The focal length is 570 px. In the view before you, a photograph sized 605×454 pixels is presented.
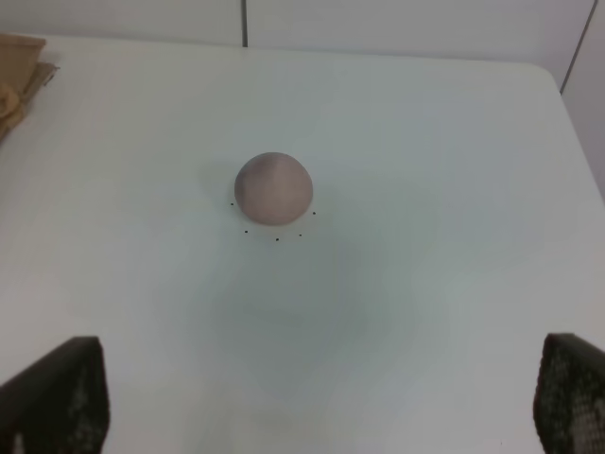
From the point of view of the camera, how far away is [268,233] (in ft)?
1.652

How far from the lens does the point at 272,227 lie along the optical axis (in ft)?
1.665

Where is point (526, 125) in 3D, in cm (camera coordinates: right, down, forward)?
(23.3, -10.8, 61.1)

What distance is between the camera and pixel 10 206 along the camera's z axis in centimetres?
51.7

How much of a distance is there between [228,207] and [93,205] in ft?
0.395

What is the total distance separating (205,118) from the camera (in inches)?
23.88

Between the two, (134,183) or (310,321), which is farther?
(134,183)

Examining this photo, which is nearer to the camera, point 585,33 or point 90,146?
point 90,146

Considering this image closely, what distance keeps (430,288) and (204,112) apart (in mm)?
307

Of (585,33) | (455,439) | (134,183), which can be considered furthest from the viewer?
(585,33)

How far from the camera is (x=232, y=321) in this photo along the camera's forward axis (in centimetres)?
44.4

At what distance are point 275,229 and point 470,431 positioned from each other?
22.5 centimetres

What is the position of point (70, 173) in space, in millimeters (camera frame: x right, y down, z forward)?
(-221, -51, 547)

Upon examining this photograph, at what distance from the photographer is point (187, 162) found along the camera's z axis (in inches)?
22.12

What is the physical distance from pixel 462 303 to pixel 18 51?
511mm

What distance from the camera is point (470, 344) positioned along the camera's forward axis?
435mm

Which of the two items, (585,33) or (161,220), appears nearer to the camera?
(161,220)

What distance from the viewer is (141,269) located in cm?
47.4

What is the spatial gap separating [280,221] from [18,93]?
29.4 centimetres

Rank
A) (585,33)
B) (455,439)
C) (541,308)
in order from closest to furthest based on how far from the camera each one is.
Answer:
(455,439) → (541,308) → (585,33)

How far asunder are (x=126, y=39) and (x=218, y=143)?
0.752ft

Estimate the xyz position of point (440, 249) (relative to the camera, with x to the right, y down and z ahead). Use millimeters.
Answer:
(117, 18, 496)

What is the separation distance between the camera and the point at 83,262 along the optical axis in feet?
1.568
